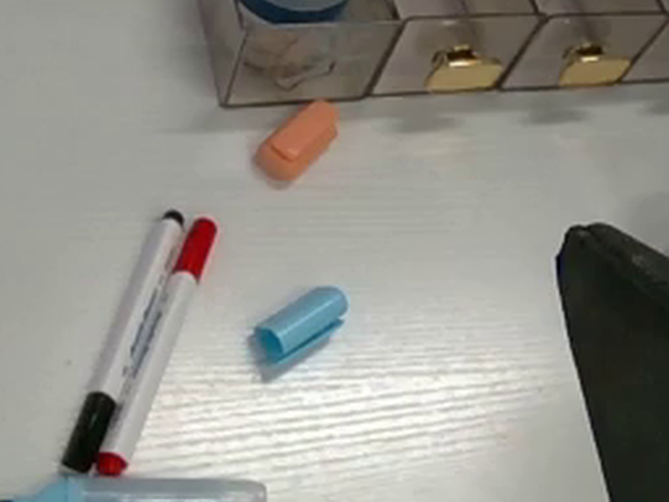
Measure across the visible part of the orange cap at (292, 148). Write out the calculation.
True span ≈ 5.0 cm
Edge pixels: (263, 177), (334, 107)
Apparent span = sqrt((334 - 263)^2 + (177 - 107)^2) = 100 px
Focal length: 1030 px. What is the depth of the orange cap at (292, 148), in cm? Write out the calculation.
Depth = focal length * true span / apparent span = 1030 * 5.0 / 100 = 51.5 cm
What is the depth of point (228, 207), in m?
0.484
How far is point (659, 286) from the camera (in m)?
0.114
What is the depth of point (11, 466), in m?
0.397
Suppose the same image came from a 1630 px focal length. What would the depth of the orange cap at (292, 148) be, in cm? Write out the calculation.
Depth = focal length * true span / apparent span = 1630 * 5.0 / 100 = 81.5 cm
